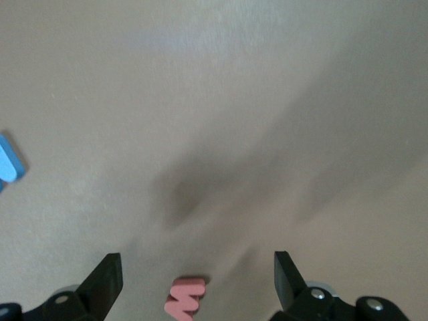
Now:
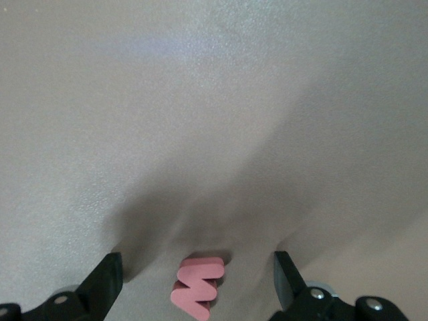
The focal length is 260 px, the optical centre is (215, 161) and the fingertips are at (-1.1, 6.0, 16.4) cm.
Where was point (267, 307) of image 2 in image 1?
[244, 317]
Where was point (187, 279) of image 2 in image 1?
[177, 294]
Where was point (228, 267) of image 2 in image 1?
[207, 286]
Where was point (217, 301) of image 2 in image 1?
[198, 312]
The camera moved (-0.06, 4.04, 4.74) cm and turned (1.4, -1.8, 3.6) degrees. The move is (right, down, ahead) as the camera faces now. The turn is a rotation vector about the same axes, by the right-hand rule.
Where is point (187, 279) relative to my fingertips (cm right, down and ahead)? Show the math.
Same point in image 1: (177, 294)
Lens distortion: small
Without the rotation = (177, 294) rotated by (-1.4, 1.8, -3.6) degrees = (194, 304)
Parallax in y = 304 - 279 = 25 px
Pixels from centre = 304 - 161 = 143 px
Depth = (focal length * move down - pixels from centre * move ahead) / parallax = (260 * 4.04 - 143 * 4.74) / 25 = (1050.4 - 677.82) / 25 = 372.58 / 25 = 14.9 cm
Right of the camera = (x - centre x) * depth / focal length = (187 - 215) * 14.9 / 260 = -1.6 cm
Down from the camera = (y - centre y) * depth / focal length = (279 - 161) * 14.9 / 260 = 6.8 cm
Offset = (right, down, depth) - fingertips = (-1.6, 6.8, 14.9) - (-1.1, 6.0, 16.4) = (-0.5, 0.8, -1.5) cm
Between the fingers? yes
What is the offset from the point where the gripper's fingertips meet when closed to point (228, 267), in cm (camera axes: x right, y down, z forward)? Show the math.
Same point in image 1: (207, 286)
Lens distortion: small
Without the rotation = (207, 286) rotated by (-1.4, 1.8, -3.6) degrees = (223, 294)
Parallax in y = 294 - 267 = 27 px
Pixels from centre = 294 - 161 = 133 px
Depth = (focal length * move down - pixels from centre * move ahead) / parallax = (260 * 4.04 - 133 * 4.74) / 27 = (1050.4 - 630.42) / 27 = 419.98 / 27 = 15.6 cm
Right of the camera = (x - centre x) * depth / focal length = (228 - 215) * 15.6 / 260 = 0.8 cm
Down from the camera = (y - centre y) * depth / focal length = (267 - 161) * 15.6 / 260 = 6.4 cm
Offset = (right, down, depth) - fingertips = (0.8, 6.4, 15.6) - (-1.1, 6.0, 16.4) = (1.9, 0.4, -0.8) cm
Between the fingers? yes
